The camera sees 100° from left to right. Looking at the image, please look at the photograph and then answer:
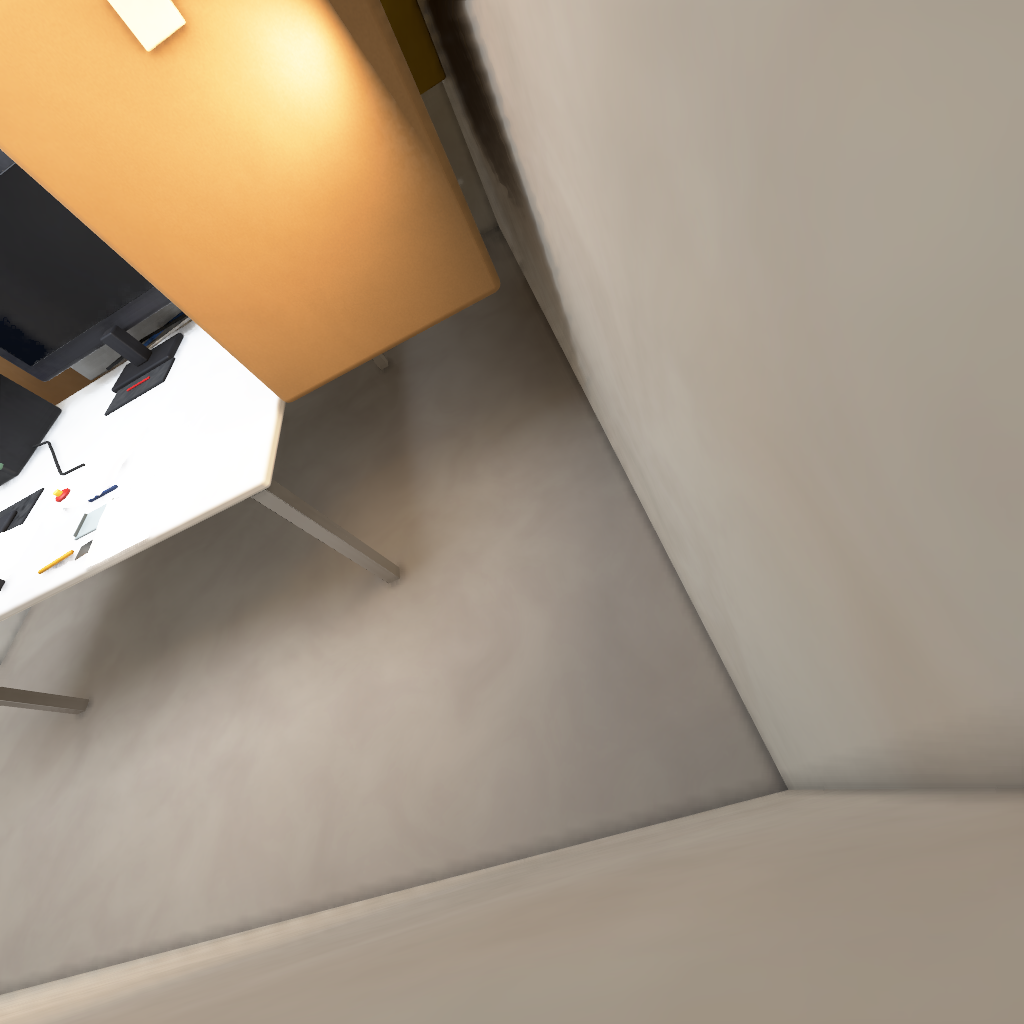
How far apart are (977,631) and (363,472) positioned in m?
2.352

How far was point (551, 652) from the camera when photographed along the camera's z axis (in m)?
1.410

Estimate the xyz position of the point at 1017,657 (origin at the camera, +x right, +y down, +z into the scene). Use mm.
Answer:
(235, 68, 198)

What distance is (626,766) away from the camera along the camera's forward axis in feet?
3.836

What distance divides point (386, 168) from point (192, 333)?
1917 mm

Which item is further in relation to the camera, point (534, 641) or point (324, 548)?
point (324, 548)

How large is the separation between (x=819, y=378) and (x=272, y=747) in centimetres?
202.2

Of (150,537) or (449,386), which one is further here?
(449,386)

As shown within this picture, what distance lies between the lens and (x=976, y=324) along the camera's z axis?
154mm

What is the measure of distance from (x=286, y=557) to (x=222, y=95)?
1807 millimetres

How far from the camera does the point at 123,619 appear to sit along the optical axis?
246.6cm

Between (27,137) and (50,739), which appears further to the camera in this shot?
(50,739)

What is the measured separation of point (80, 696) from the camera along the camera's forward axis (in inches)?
88.64

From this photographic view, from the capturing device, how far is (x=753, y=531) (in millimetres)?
486

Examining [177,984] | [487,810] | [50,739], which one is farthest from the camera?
[50,739]

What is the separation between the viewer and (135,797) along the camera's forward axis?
176.5 cm

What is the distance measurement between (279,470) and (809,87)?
292.6 centimetres

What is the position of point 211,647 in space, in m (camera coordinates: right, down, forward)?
(-1.449, 0.654, 2.057)

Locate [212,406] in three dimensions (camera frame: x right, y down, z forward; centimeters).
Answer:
(-116.4, -41.0, 165.7)

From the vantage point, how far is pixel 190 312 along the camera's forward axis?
44.56 inches

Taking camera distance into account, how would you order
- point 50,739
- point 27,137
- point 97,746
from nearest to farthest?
point 27,137, point 97,746, point 50,739

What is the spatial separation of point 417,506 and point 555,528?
2.351 ft

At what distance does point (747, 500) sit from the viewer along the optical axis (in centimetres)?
46.2
